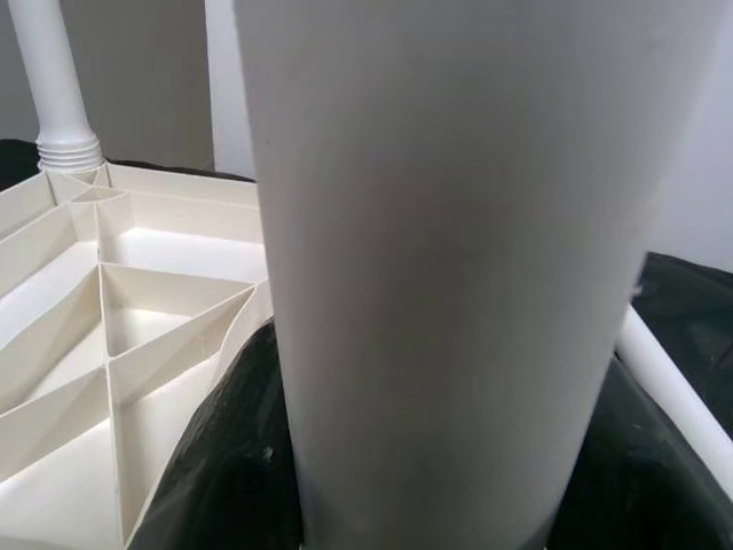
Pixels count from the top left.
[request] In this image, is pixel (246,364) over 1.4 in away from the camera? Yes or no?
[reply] yes
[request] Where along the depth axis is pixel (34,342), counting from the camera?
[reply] 26.5 cm
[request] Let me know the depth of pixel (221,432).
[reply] 5.8 cm
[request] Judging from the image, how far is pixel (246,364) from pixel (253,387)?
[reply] 0.5 cm
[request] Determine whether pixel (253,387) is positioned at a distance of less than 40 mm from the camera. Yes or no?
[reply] no
